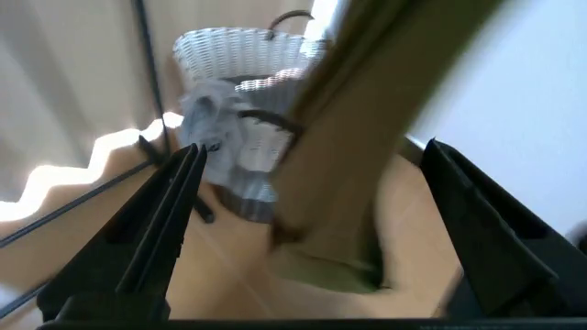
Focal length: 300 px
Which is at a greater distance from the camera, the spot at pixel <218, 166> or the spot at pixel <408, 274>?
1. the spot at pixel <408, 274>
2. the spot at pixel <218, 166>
1.
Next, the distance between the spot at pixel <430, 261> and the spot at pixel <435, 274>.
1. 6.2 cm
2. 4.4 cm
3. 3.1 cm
2.
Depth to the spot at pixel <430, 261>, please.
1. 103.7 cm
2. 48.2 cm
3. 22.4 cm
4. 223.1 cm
1.
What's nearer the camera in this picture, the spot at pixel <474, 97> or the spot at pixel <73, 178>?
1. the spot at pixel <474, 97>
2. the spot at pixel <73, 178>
2.
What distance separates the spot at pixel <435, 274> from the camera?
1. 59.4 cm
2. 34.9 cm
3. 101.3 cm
3.
